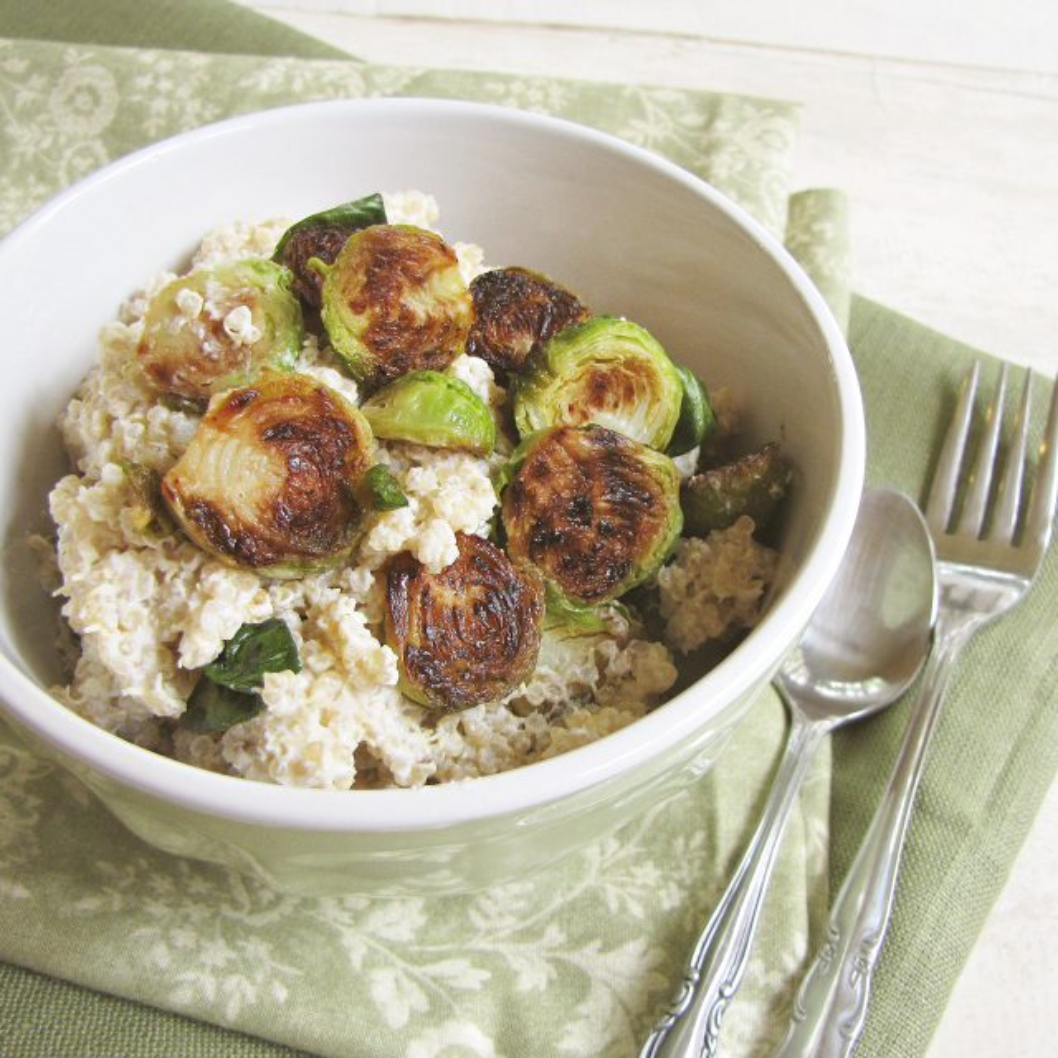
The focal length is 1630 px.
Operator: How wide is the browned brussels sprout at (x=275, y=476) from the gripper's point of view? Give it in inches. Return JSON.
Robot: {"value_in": 1.3}
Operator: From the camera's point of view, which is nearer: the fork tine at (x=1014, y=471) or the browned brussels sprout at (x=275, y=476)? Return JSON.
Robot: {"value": "browned brussels sprout"}
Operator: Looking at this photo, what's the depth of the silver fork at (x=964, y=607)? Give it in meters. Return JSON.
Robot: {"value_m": 0.331}
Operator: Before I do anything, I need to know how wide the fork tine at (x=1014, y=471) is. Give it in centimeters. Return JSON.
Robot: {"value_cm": 0.4}
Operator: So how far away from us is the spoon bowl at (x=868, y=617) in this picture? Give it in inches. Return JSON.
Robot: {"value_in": 12.9}
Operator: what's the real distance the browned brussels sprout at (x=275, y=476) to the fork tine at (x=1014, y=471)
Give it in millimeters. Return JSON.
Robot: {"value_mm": 170}
